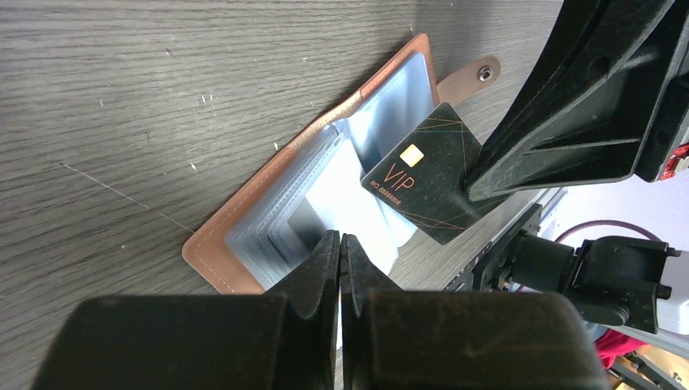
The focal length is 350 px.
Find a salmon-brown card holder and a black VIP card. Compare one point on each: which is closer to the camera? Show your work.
Salmon-brown card holder: at (209, 255), depth: about 12.6 cm
Black VIP card: at (417, 178), depth: about 17.6 cm
Compare the depths: 12.6 < 17.6
Closer: salmon-brown card holder
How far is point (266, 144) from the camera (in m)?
0.14
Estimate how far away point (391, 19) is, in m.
0.17
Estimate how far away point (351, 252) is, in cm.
11.4
